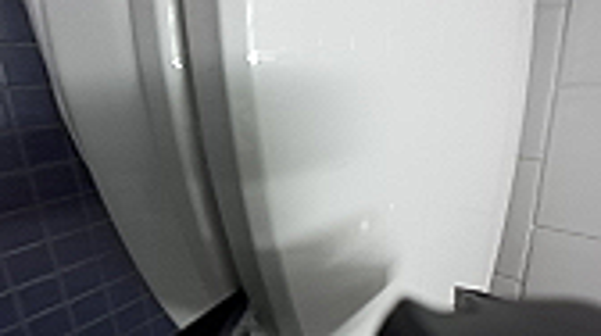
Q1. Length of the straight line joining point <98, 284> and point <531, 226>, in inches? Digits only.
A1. 24.6

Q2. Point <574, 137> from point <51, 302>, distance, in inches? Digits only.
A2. 28.0

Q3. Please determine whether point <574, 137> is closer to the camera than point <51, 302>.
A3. Yes.

